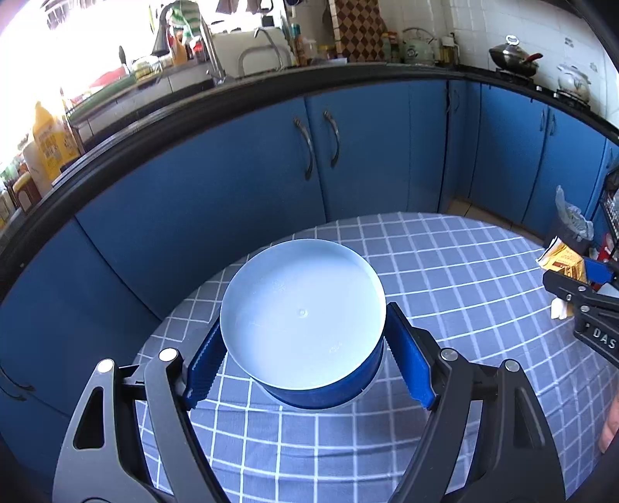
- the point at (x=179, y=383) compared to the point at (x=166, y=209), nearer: The point at (x=179, y=383).
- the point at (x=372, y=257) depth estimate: 25 centimetres.
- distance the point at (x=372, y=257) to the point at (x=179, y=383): 22 centimetres.
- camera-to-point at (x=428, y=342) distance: 8 centimetres.
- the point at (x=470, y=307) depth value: 18 centimetres.
